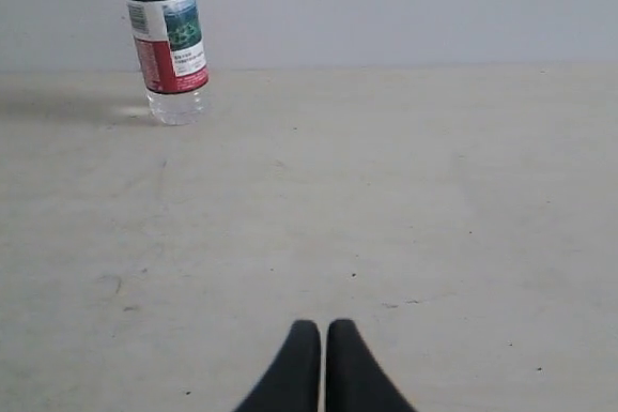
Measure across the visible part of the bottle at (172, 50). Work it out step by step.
Physical size ≈ 6.1 cm
Opposite edges: (139, 56), (202, 45)
Size in the image = √((202 - 139)² + (56 - 45)²) = 64 px
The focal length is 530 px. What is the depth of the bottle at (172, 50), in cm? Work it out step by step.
Distance = focal length × physical size / size in the image = 530 × 6.1 / 64 = 50.5 cm
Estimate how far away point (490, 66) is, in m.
0.67
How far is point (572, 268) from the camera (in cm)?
38.0
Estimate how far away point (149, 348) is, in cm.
33.2
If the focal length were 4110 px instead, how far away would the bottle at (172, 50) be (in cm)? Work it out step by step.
Distance = focal length × physical size / size in the image = 4110 × 6.1 / 64 = 391.7 cm
